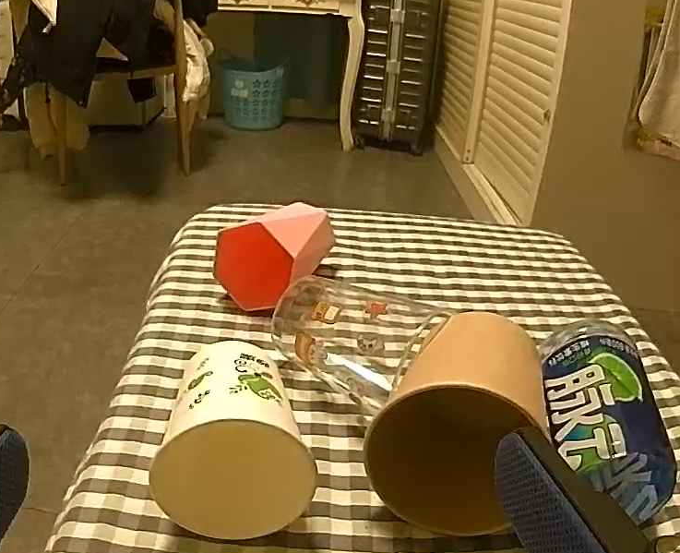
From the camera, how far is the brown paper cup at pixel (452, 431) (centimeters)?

Roughly 29.0 centimeters from the viewpoint.

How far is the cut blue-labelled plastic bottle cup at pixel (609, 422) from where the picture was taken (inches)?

It's about 9.4 inches away.

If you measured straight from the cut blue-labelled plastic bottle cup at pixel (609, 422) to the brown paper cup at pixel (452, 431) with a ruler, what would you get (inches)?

Roughly 3.3 inches in a straight line.

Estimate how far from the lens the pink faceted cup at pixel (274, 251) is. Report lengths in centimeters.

37.8 centimeters or so.

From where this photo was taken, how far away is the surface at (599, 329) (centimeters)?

Close to 30.0 centimeters.

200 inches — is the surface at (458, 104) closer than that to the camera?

yes

